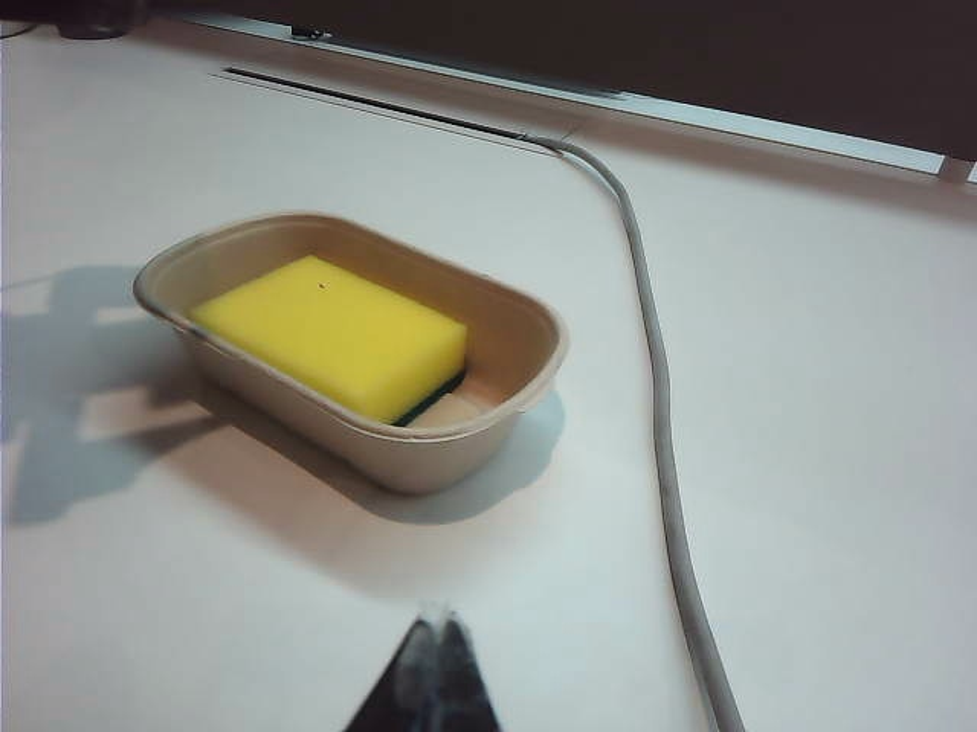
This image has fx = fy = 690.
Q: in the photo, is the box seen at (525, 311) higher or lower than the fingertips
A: Higher
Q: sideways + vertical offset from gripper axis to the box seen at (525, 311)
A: Right by 0.9 in / down by 0.8 in
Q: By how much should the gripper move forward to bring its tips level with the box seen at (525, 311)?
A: 8.3 in
